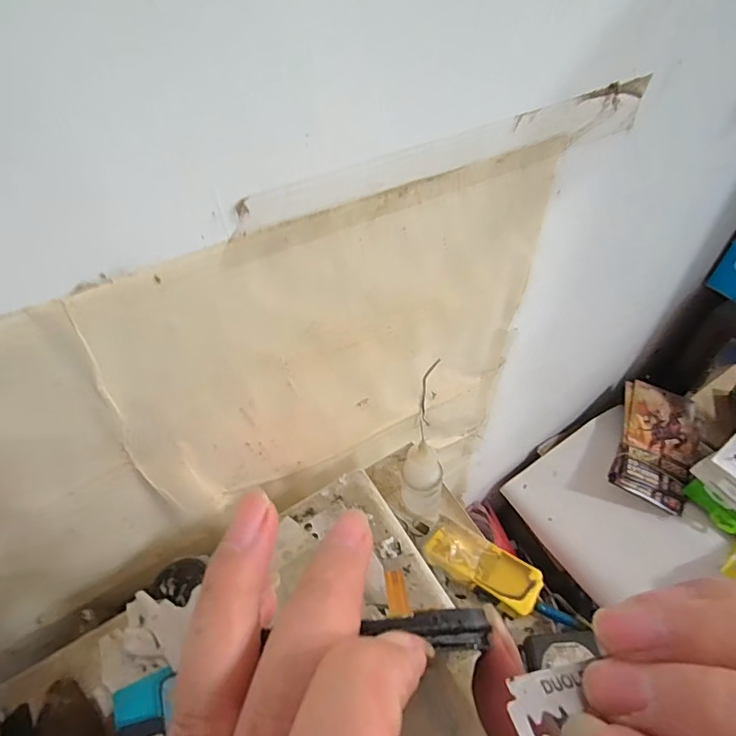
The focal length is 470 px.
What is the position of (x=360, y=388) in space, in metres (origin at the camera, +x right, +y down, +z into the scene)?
(-0.008, 0.020, 0.472)

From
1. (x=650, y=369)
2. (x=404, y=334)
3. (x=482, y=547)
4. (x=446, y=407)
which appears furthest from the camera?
(x=650, y=369)

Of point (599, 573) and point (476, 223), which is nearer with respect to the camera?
point (476, 223)

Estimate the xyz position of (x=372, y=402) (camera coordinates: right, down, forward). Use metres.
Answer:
(0.005, 0.037, 0.496)

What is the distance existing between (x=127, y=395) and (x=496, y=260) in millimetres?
337

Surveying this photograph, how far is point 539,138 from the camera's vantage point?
0.371 m

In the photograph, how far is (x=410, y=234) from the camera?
367mm

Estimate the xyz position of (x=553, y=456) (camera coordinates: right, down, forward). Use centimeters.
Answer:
(36.4, 17.4, 91.6)

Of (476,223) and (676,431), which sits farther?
(676,431)

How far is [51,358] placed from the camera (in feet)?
0.921

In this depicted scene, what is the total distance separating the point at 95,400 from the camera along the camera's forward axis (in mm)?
318

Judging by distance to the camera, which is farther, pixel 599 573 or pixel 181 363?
pixel 599 573

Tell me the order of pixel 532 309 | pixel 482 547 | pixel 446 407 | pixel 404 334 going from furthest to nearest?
pixel 532 309 > pixel 446 407 > pixel 404 334 > pixel 482 547

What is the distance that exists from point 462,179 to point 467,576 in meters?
0.311

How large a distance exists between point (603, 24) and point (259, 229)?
11.47 inches

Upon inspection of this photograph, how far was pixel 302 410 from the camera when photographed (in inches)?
17.63

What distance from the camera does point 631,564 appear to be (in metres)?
0.811

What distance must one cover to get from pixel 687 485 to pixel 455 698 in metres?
0.718

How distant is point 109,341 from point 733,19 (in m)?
0.570

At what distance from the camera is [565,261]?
737 millimetres

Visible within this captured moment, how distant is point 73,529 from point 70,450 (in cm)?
10.2

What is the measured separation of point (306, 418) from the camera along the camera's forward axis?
1.512ft

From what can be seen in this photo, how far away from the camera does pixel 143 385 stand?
33.4 centimetres
